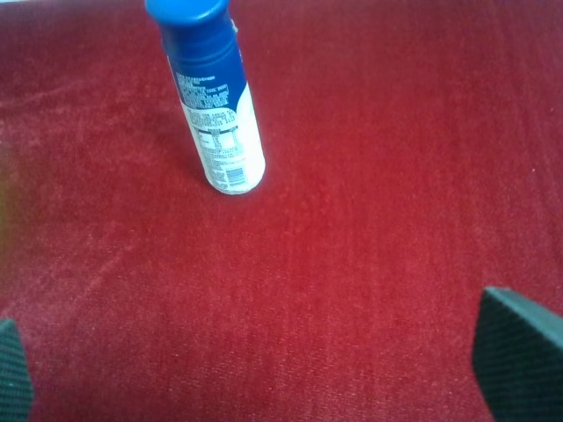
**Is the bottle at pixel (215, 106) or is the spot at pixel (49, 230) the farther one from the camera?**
the spot at pixel (49, 230)

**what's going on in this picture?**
a blue and white cylindrical container is on a red cloth-like surface, with dark blurry gripper fingers at the bottom corners.

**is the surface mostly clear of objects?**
yes, it's mostly empty

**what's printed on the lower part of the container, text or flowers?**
text

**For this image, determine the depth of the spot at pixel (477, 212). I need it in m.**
roughly 0.429 meters

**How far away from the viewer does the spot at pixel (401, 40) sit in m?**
roughly 0.544 meters

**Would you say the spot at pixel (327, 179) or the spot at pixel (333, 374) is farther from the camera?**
the spot at pixel (327, 179)

